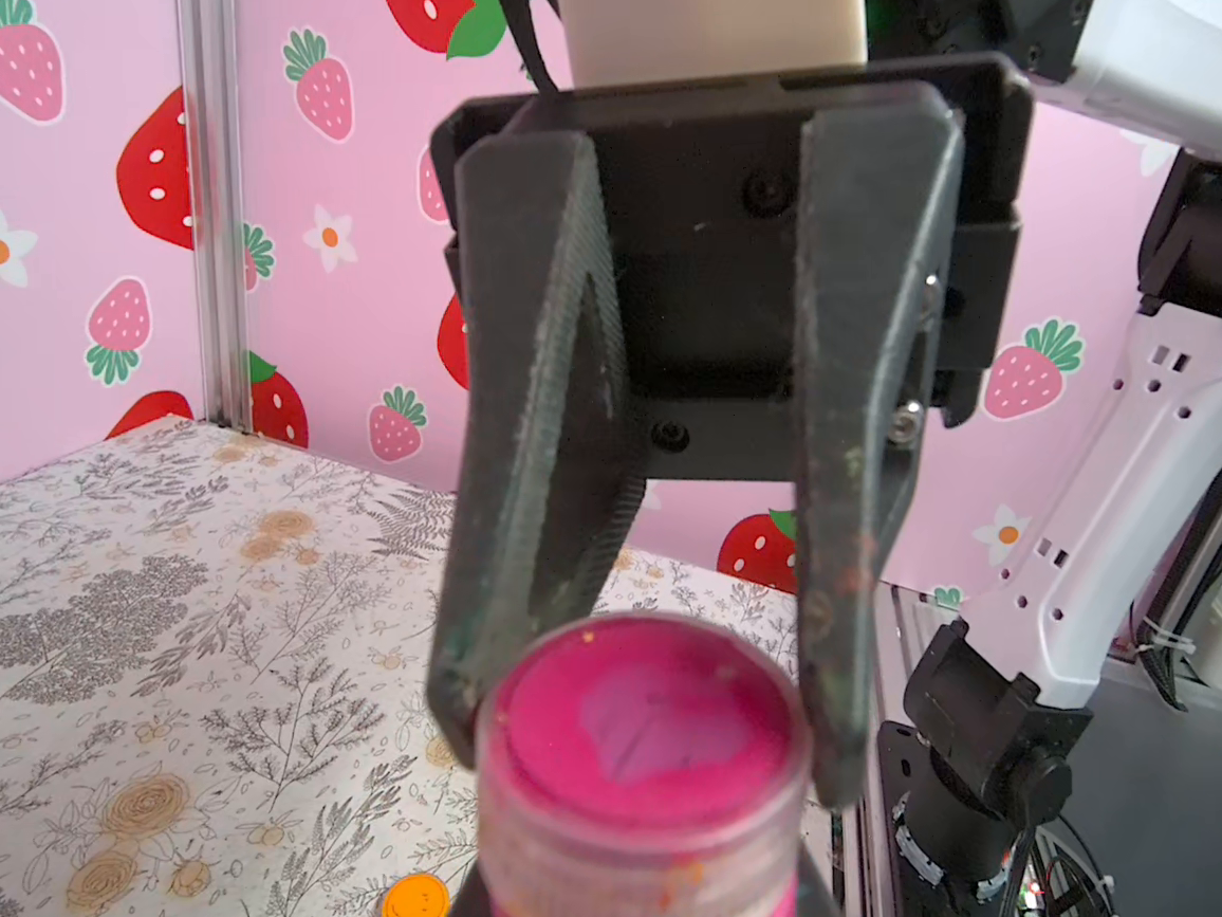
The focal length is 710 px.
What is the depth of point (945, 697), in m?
0.42
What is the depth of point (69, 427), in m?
0.68
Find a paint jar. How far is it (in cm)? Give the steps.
Pixel: (645, 737)
Endpoints: (480, 830), (799, 830)
Span in pixels = 799 - 480 = 319 px
Physical span ~ 3.1 cm
Distance = focal length * physical span / span in pixels = 710 * 3.1 / 319 = 6.9 cm
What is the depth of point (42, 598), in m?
0.53
